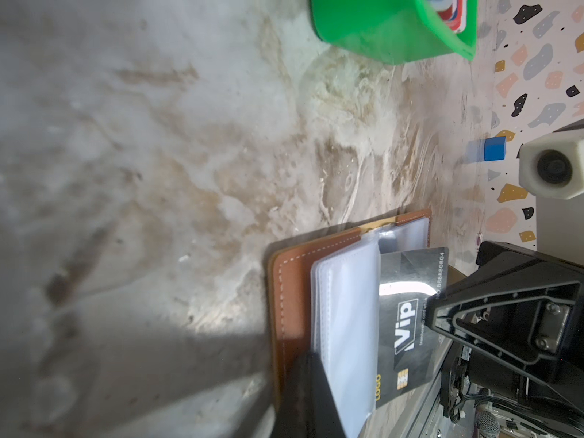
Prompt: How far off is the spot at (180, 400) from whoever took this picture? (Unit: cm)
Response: 6.6 centimeters from the camera.

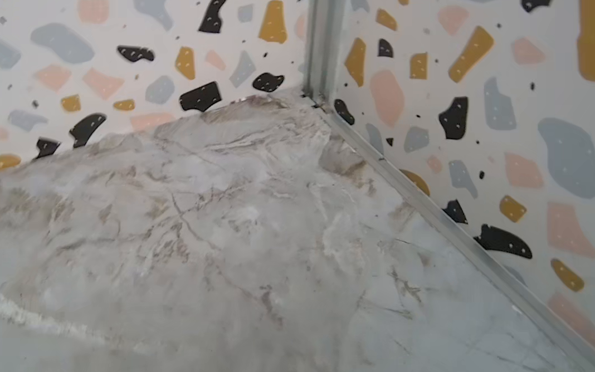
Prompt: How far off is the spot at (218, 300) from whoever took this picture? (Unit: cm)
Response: 28.6 centimeters from the camera.

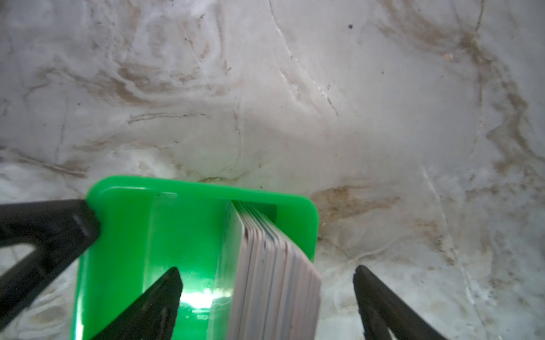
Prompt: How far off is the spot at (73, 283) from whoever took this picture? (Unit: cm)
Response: 13.5 centimeters from the camera.

